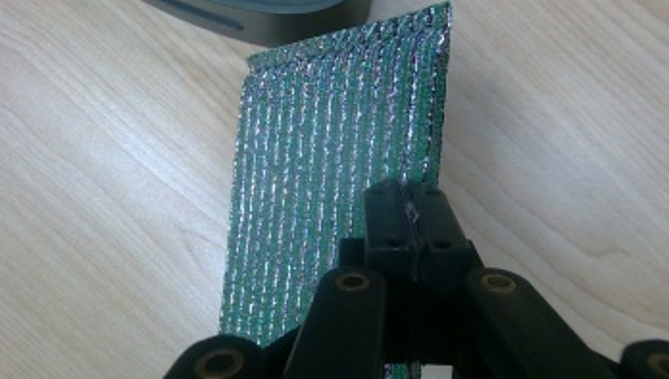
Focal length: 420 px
Estimate the camera's range to the light wooden table at (75, 187). A rough figure will do. Don't use digits. -> Eight inches
the depth at the surface at (237, 33)? A rough figure will do. Don't use digits. -> Seven inches
Checking: how far is the surface at (537, 160) from my camera right now? A rough figure will do. Don't use digits. -> Seven inches
I'd like the distance from the camera to the surface at (391, 189). A rough figure will do. Don't use digits. -> Four inches
